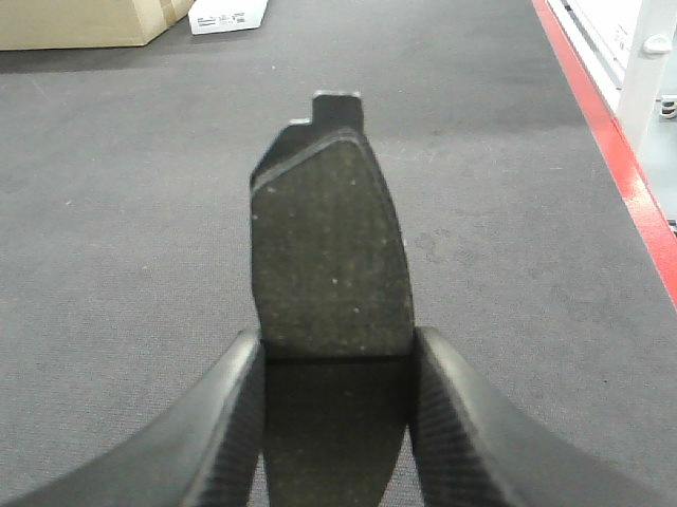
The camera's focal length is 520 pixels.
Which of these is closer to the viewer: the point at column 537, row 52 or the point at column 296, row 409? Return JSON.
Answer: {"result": "point at column 296, row 409"}
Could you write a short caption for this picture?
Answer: A gripper's two dark fingers hold a flat black object over a dark grey surface.
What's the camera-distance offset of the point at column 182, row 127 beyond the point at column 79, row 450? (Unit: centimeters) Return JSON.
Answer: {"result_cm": 38.0}
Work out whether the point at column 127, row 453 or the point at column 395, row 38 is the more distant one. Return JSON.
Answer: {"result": "point at column 395, row 38"}
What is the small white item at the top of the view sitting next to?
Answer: It is next to a tan cardboard box.
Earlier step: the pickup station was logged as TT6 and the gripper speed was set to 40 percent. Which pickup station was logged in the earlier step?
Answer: TT6
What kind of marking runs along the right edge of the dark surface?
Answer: A solid red stripe
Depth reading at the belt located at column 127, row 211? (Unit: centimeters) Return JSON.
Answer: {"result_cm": 58.8}
